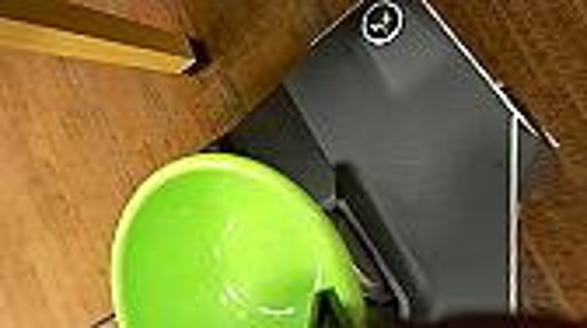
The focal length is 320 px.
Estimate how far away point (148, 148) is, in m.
1.11
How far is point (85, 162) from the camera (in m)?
1.34
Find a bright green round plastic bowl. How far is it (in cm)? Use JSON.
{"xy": [228, 249], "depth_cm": 16.6}
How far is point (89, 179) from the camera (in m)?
1.34
